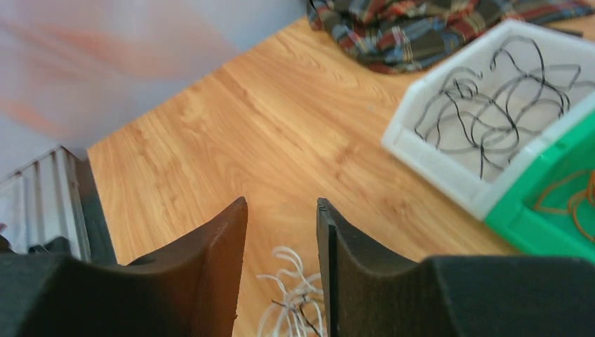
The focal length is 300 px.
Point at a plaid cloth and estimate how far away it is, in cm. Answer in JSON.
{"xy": [395, 34], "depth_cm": 43.6}
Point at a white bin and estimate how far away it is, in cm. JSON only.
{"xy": [486, 86], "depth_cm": 32.6}
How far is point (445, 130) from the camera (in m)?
0.335
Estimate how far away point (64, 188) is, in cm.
44.8
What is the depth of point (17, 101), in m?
0.452
